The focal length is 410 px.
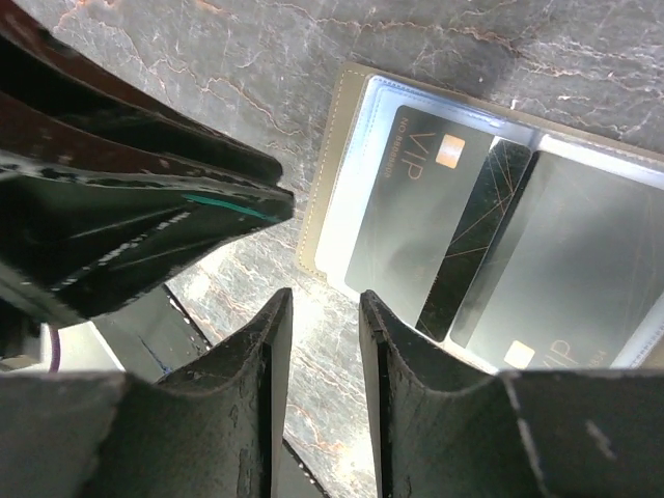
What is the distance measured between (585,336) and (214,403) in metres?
0.142

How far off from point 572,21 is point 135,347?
1.182 feet

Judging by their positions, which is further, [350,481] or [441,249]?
[350,481]

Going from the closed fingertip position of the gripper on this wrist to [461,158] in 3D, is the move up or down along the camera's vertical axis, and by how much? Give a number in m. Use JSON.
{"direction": "up", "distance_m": 0.052}

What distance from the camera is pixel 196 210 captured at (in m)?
0.129

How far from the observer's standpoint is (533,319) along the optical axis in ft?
0.502

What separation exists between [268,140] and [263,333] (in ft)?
0.456

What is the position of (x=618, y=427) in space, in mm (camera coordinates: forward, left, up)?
(32, -23, -14)

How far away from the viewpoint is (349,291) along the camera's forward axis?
19.6cm

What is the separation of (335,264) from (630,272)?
0.379ft

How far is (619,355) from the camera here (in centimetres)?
14.0

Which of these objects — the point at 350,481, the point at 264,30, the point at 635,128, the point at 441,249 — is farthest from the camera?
the point at 350,481

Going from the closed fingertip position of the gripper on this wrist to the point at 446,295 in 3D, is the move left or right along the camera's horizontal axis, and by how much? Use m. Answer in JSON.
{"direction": "right", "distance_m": 0.051}

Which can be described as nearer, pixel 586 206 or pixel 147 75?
pixel 586 206

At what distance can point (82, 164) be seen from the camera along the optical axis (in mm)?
93

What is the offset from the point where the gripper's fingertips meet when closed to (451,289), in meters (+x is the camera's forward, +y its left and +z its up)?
(0.018, -0.052, 0.001)

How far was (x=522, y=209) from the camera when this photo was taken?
14.7cm

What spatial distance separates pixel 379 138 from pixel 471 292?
73 mm

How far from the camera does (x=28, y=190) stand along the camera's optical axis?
0.101 meters

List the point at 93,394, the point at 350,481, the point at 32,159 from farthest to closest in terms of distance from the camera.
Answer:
the point at 350,481 → the point at 32,159 → the point at 93,394

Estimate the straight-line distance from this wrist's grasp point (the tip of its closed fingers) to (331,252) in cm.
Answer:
5.0

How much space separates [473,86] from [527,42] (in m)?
0.022

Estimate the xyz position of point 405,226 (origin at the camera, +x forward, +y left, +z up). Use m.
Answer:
(0.171, -0.032, 0.010)

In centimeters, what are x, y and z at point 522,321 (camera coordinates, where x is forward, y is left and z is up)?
(15.6, -7.4, -2.7)

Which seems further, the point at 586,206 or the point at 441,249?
the point at 441,249

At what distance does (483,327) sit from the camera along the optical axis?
0.166 m

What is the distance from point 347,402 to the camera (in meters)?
0.229
